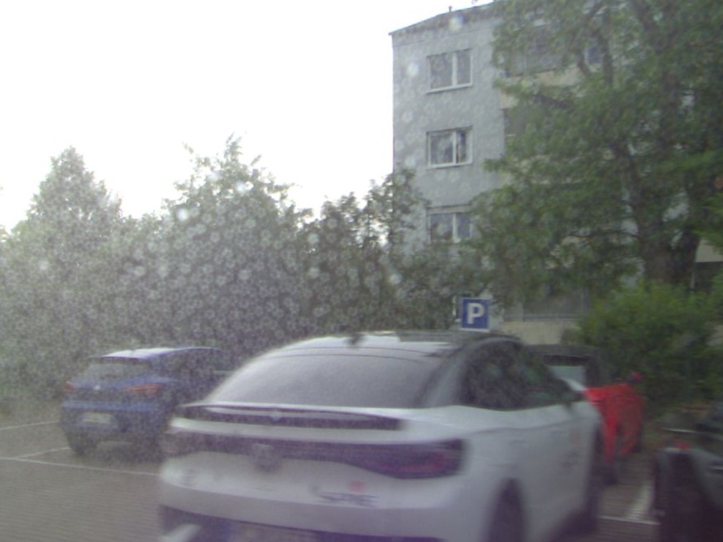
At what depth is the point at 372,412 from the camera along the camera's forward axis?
3.68 meters

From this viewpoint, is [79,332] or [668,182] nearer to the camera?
[668,182]

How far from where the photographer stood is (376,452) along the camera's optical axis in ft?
11.6

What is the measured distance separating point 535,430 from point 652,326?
8530mm

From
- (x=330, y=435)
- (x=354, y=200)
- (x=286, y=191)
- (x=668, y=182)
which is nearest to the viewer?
(x=330, y=435)

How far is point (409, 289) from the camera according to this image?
47.6ft

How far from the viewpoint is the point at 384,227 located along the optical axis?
14.7m

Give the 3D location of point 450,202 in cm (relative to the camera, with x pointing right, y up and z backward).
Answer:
(321, 242, -3065)

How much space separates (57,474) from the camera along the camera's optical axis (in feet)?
29.5

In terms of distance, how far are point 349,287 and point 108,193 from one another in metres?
28.1

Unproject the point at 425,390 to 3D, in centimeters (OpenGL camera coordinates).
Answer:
(30, -57, -396)

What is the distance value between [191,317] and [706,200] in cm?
1500

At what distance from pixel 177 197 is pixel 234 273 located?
4.83 m

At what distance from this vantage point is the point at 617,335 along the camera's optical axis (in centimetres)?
1289

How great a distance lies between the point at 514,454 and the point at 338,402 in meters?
1.02

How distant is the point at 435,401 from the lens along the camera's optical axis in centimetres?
390

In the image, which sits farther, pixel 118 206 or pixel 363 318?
pixel 118 206

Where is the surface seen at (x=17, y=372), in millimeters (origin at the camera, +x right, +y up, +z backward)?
(-7903, -2197, -17346)

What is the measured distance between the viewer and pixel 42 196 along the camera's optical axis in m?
38.7

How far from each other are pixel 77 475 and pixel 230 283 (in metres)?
15.5

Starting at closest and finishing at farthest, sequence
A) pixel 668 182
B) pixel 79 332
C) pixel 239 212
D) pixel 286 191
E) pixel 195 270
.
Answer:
1. pixel 668 182
2. pixel 79 332
3. pixel 195 270
4. pixel 239 212
5. pixel 286 191

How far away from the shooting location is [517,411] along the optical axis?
4.72m

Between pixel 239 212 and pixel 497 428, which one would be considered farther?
pixel 239 212
